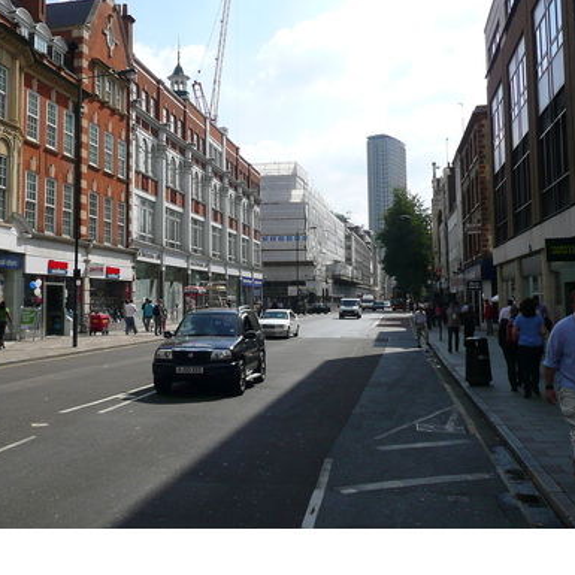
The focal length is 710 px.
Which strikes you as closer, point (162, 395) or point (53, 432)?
point (53, 432)

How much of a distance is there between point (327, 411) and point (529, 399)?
406 cm

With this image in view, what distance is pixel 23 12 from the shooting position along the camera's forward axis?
31.1 m

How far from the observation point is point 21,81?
29.4 meters

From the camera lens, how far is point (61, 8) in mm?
38753

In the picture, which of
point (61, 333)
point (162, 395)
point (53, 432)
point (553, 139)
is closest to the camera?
point (53, 432)

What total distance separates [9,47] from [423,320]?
2009cm

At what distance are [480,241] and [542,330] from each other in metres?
33.3

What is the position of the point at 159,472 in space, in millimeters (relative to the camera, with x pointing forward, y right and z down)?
(7797, -1390, 1990)

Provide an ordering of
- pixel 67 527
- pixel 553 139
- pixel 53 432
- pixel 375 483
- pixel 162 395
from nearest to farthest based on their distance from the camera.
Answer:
pixel 67 527, pixel 375 483, pixel 53 432, pixel 162 395, pixel 553 139

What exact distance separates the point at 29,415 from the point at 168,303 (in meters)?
39.8

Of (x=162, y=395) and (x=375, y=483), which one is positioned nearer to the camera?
(x=375, y=483)

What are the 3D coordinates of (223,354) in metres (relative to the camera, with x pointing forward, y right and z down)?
(13.53, -1.22, 1.26)

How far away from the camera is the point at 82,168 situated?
35.6 meters

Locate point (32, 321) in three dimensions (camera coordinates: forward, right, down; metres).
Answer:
(29.66, -10.77, 1.46)

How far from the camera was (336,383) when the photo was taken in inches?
669

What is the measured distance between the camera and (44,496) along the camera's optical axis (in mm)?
6758

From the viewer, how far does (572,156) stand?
802 inches

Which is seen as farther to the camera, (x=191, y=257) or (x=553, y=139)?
(x=191, y=257)

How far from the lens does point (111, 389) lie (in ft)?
49.2

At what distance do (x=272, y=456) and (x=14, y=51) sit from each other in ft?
82.1

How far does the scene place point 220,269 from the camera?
62.9m

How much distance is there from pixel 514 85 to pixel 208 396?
22369 millimetres
